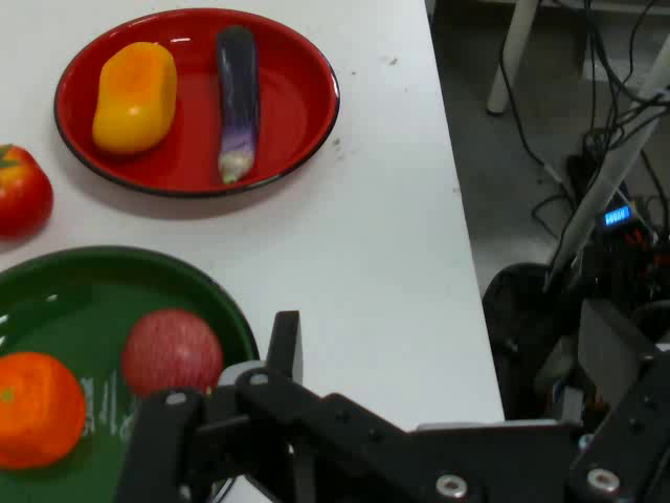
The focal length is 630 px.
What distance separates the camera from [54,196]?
0.524m

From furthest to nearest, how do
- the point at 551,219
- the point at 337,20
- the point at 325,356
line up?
the point at 551,219, the point at 337,20, the point at 325,356

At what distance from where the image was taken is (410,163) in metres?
0.569

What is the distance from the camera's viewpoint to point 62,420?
1.227 ft

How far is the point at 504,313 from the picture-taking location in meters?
1.005

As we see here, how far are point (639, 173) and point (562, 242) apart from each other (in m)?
0.437

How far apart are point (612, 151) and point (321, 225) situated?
0.546 meters

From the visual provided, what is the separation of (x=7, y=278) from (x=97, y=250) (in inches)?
2.34

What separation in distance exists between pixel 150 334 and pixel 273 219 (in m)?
0.162

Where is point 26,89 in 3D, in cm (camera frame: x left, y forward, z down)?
(28.9, 59.7, -15.1)

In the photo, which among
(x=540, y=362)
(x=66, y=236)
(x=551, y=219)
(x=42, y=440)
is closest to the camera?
(x=42, y=440)

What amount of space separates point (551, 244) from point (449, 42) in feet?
2.162

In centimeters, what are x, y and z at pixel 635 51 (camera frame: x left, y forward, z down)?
(-75.3, 160.3, -49.9)

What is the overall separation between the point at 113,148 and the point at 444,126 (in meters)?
0.296

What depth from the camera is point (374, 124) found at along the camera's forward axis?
597 mm

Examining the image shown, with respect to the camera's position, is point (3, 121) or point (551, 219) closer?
point (3, 121)

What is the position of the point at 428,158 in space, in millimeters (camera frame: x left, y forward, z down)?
(-84, 574, -83)

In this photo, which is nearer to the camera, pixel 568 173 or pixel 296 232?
pixel 296 232

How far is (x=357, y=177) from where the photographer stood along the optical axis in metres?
0.555

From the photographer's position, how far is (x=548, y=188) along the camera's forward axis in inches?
53.08

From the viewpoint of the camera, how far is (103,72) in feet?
1.784

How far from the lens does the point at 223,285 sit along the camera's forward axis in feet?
1.571
